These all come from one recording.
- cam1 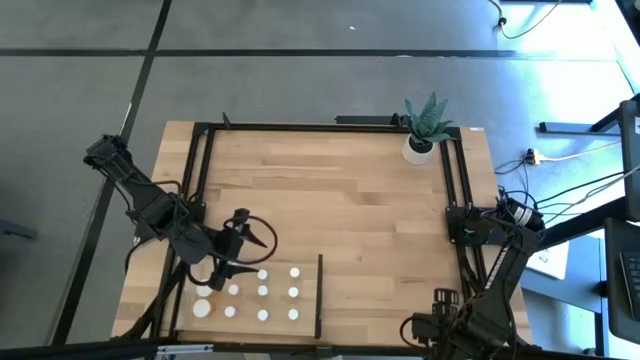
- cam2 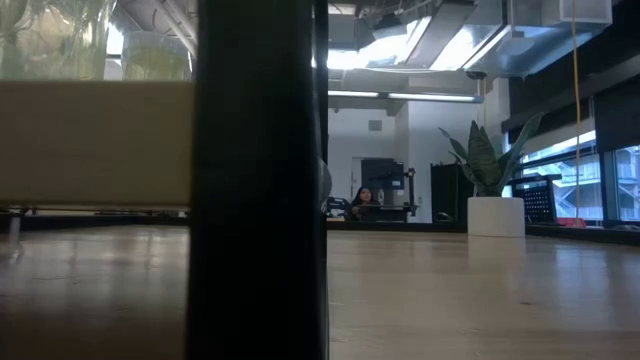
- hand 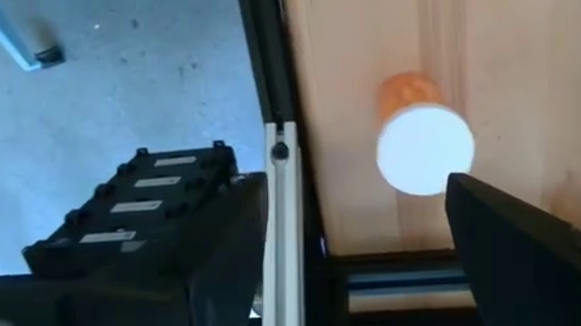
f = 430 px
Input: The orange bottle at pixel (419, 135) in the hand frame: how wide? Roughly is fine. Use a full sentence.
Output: In reality, the orange bottle at pixel (419, 135) in the hand frame is 4 centimeters wide.
